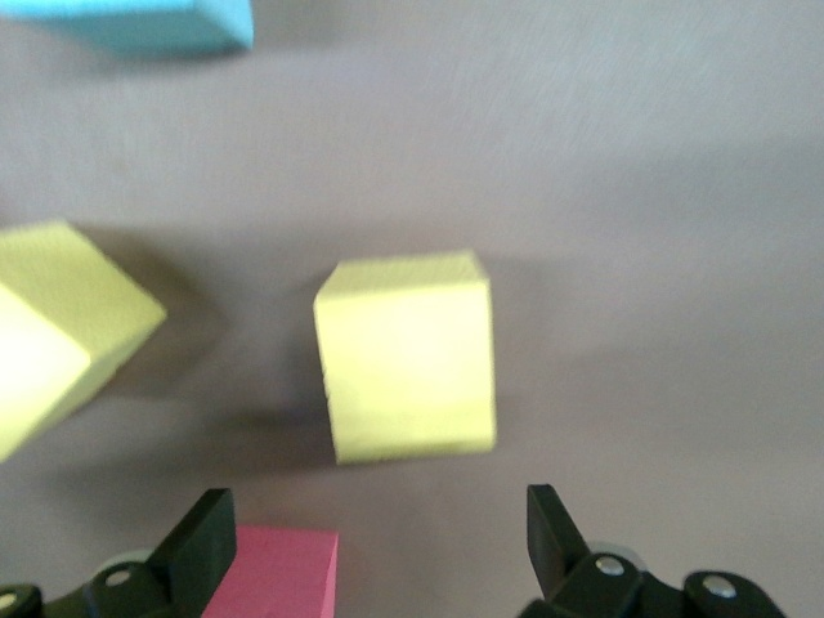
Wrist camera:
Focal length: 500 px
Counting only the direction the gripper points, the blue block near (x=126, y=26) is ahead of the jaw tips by 0.5 in.
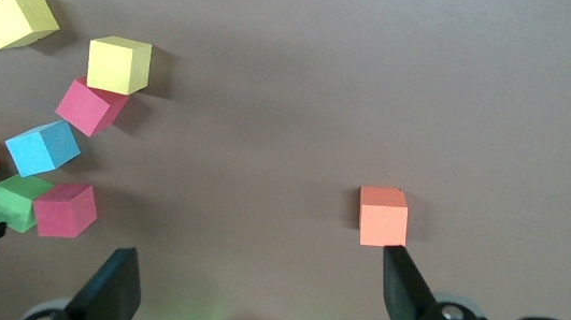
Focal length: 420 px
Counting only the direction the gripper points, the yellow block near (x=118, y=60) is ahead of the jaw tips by 15.4 in.
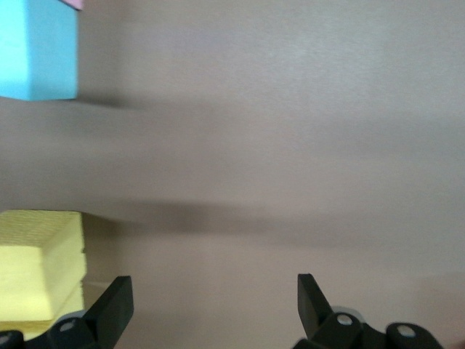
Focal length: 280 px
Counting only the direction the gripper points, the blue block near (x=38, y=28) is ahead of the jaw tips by 0.5 in.
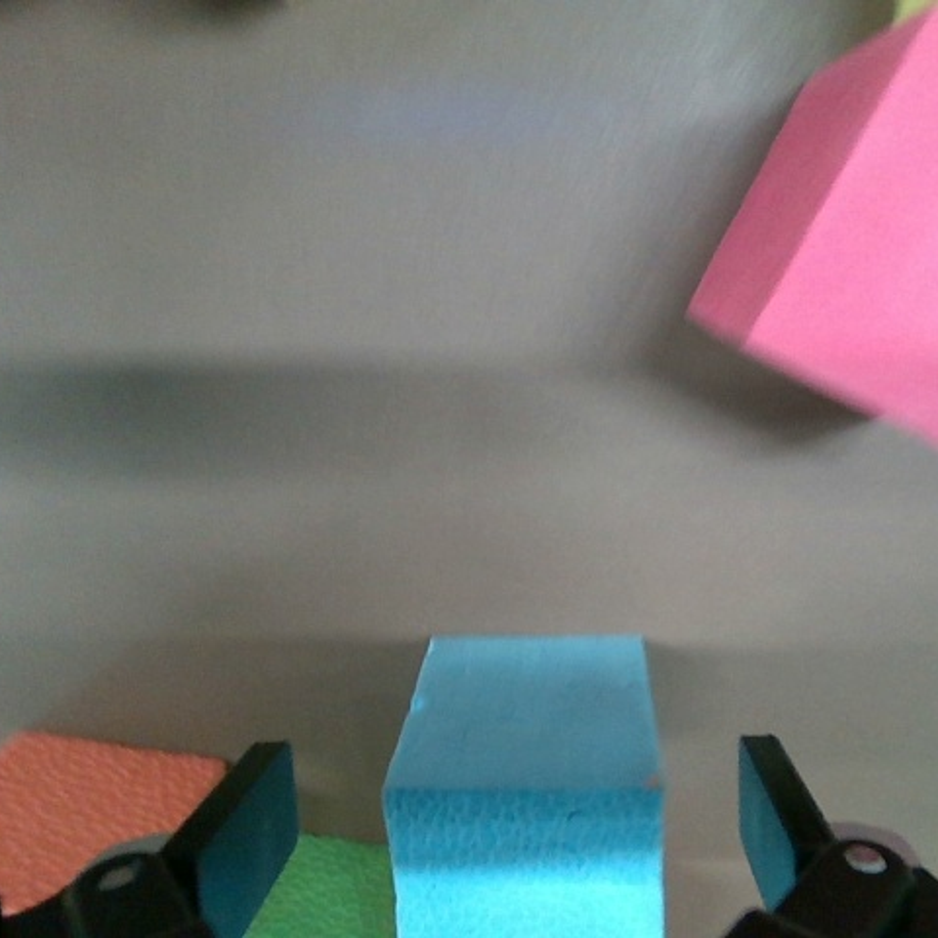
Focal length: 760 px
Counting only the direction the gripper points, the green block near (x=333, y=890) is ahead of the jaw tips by 1.2 in.
